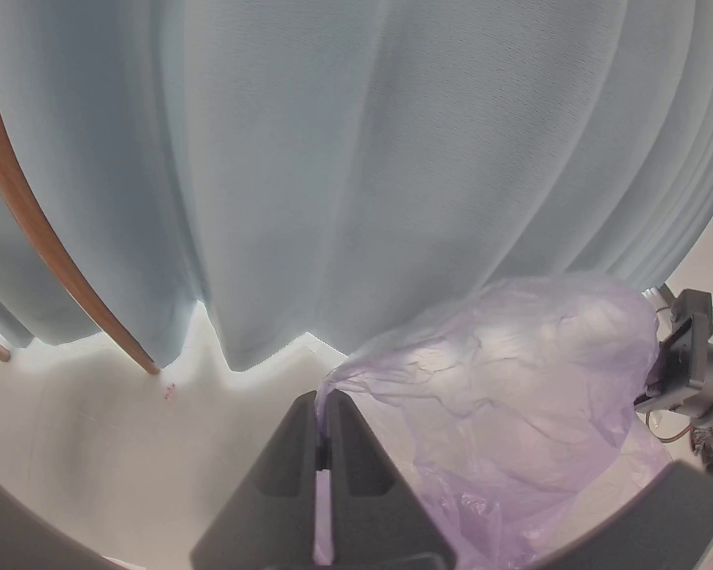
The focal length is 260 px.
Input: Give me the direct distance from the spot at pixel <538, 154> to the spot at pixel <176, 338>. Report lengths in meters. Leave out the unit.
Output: 0.464
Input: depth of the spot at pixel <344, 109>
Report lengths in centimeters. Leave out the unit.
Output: 17.1
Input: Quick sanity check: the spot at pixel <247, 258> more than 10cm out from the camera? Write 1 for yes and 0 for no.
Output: 1
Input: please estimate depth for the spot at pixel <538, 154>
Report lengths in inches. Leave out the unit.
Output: 5.5
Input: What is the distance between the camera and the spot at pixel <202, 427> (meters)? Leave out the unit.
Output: 0.314
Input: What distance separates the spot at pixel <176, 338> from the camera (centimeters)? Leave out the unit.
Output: 32.8
